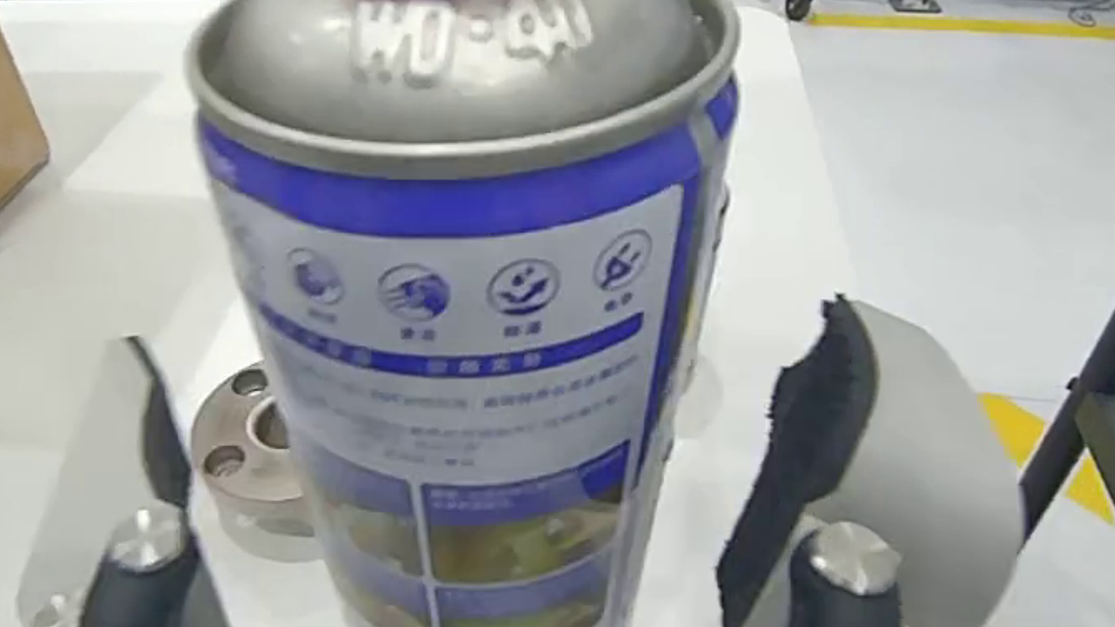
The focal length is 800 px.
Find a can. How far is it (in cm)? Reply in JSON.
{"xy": [466, 273], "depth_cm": 7.7}
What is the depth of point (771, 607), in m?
0.078
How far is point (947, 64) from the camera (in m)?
1.854
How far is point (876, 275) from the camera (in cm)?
128.1
